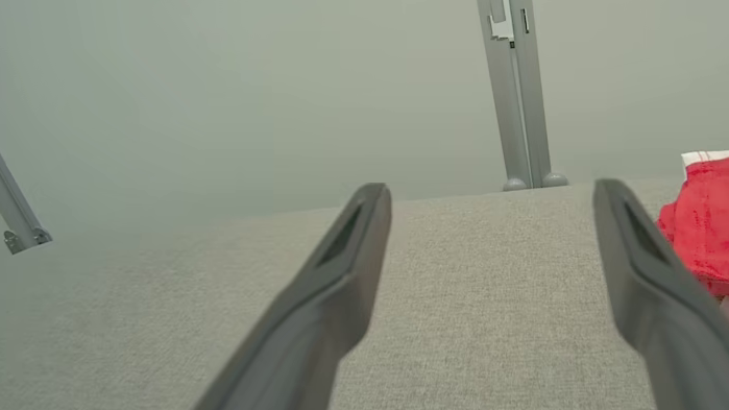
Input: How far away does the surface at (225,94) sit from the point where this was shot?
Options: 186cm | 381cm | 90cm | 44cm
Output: 90cm
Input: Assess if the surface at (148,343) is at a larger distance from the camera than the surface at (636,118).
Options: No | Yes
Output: No
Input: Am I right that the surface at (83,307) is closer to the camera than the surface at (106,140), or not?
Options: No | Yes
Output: Yes
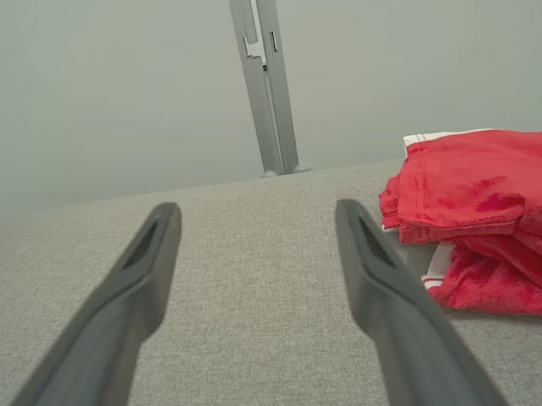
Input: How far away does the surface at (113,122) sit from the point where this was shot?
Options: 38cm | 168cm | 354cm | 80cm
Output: 80cm
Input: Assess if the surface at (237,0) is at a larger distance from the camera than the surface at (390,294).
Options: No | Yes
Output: Yes
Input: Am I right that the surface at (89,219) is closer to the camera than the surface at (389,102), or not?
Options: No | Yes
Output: Yes
